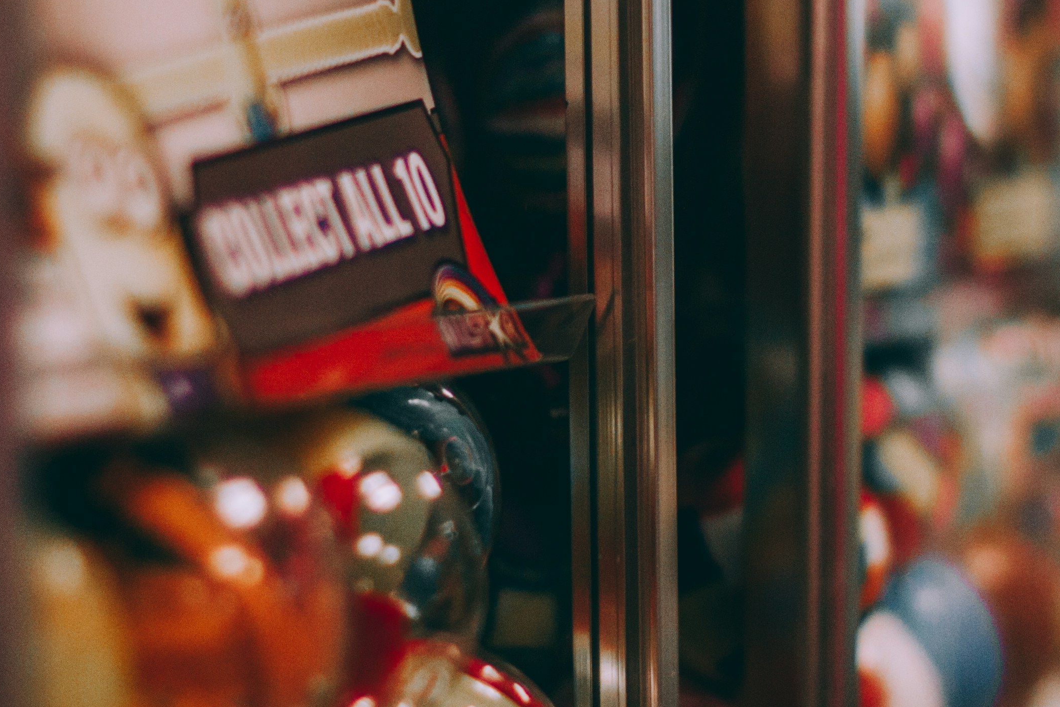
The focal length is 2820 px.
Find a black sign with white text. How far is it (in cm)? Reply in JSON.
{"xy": [323, 226], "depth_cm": 44.0}
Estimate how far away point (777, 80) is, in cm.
52.2
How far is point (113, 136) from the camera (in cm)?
39.8
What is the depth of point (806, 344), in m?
0.518
